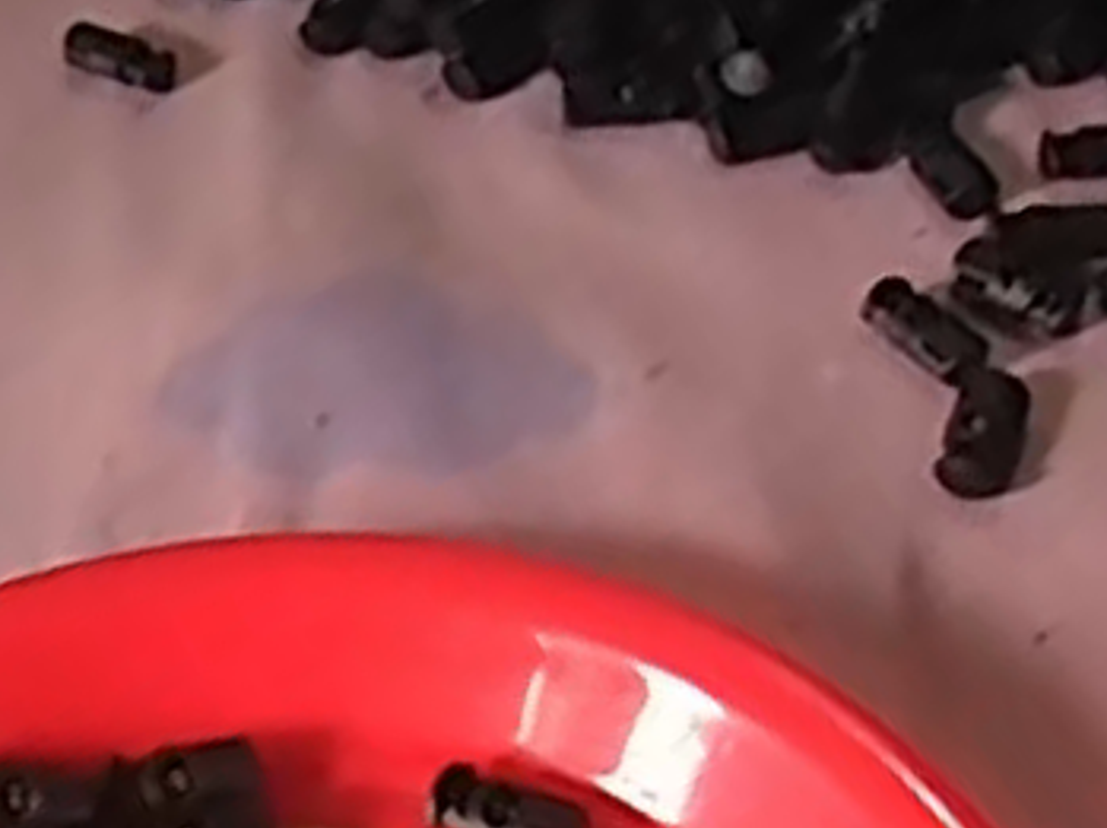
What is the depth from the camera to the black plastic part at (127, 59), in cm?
51.9
